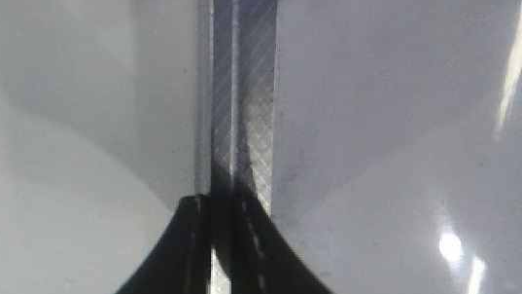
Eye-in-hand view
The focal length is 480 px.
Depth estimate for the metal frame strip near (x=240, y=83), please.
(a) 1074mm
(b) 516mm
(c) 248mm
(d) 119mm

d

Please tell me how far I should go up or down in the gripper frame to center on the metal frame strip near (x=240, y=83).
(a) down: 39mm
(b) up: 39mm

b

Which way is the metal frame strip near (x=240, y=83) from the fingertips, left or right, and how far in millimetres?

Right: 5mm

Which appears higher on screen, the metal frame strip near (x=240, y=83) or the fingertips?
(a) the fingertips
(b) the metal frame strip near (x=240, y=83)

b

